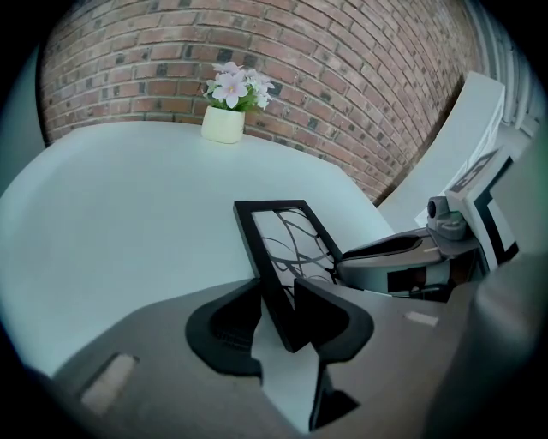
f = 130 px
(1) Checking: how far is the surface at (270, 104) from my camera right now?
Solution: It's roughly 13 in from the lens.
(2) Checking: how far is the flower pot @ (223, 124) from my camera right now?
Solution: It's roughly 10 in from the lens.
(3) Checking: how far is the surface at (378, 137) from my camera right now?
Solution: It's roughly 18 in from the lens.
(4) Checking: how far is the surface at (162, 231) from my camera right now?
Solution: It's roughly 4 in from the lens.
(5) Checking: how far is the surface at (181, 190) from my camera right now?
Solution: It's roughly 6 in from the lens.
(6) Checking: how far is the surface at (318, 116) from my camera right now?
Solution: It's roughly 15 in from the lens.
